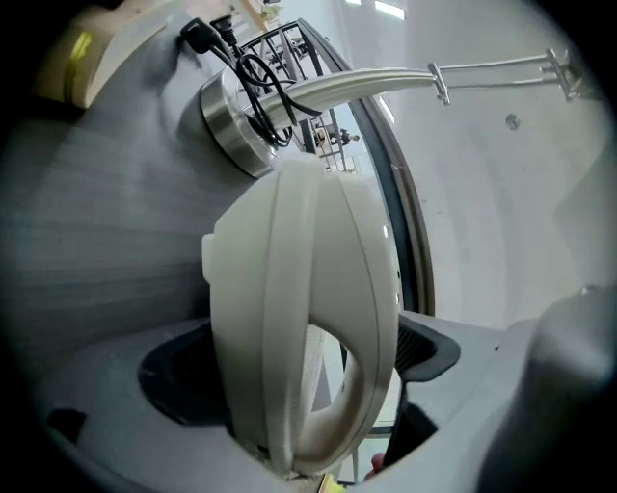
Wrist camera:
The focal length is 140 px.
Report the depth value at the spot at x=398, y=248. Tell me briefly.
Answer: Depth: 31.0 cm.
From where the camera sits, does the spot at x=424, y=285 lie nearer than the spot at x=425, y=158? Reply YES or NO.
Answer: YES
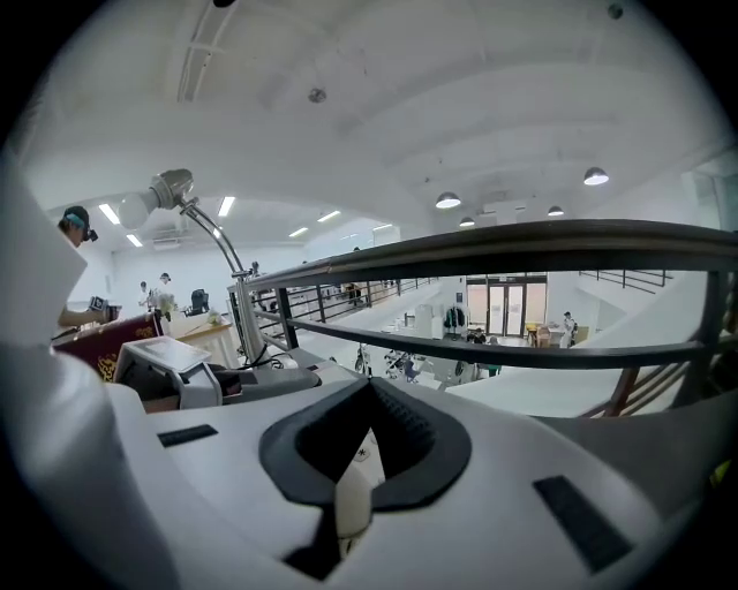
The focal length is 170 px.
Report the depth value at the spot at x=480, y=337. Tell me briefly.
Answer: Depth: 460.8 cm.
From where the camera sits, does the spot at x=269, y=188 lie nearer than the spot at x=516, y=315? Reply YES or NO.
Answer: YES
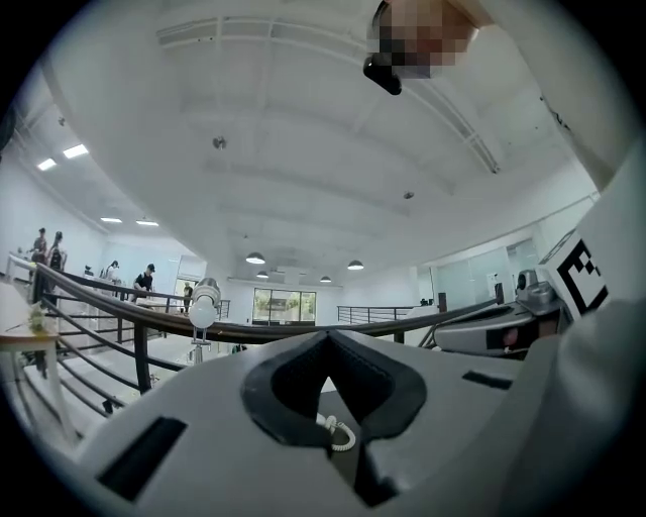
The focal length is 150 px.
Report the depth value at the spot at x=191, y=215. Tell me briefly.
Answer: Depth: 283.7 cm.
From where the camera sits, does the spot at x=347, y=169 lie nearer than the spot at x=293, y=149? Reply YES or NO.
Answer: NO
